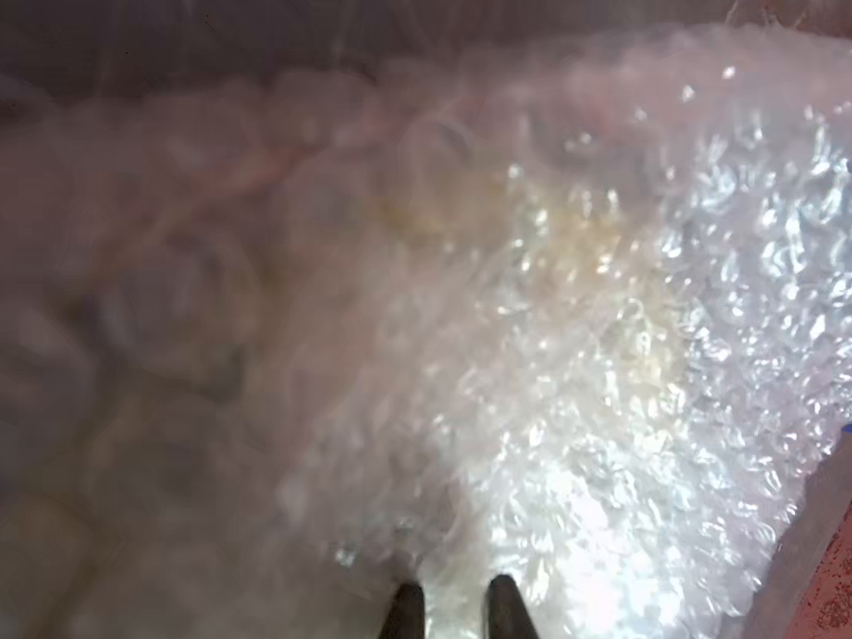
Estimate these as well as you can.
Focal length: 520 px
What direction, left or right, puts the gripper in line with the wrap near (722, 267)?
right

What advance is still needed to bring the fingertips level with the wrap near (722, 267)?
about 1.4 inches

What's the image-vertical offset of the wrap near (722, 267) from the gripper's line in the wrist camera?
up: 1.8 inches

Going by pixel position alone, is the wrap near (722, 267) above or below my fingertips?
above

